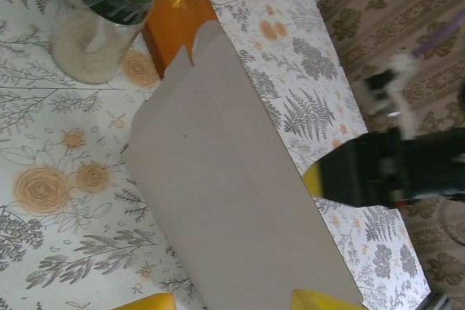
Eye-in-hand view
Query: how much distance between gripper fingers and the paper box at x=208, y=161
[inches] Reply in plain English.
Result: Around 5.1 inches, I'd say.
Query: How far in front of the tool tip does the orange wooden block sit along the gripper's axis, ignoring sideways offset (inches)? Reply in plain English.
Result: It's 14.5 inches.
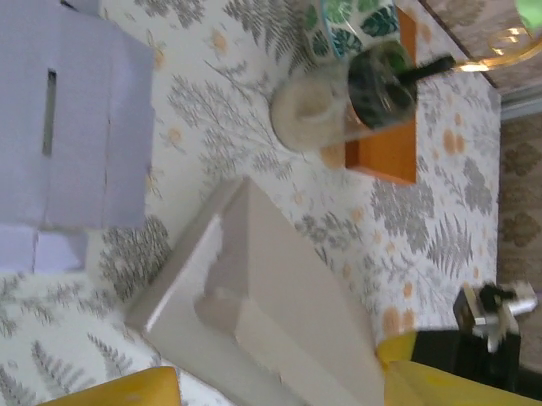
Query: how much distance between gripper fingers and the paper box at x=53, y=112
[inches] Reply in plain English.
Result: Around 8.4 inches, I'd say.
Query: How far in front of the tool tip does the orange wooden block sit along the gripper's axis, ignoring sideways offset (inches)? Reply in plain English.
Result: It's 14.4 inches.
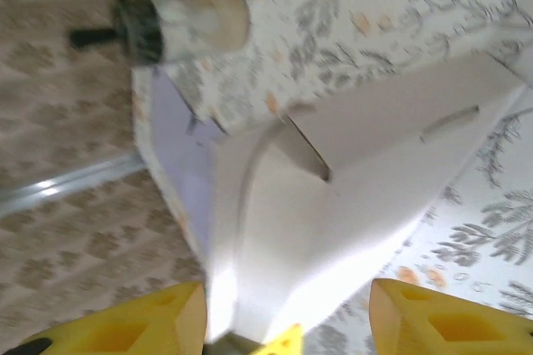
Query: how much distance between gripper fingers and the paper box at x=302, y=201
[inches] Reply in plain English.
Result: Around 1.5 inches, I'd say.
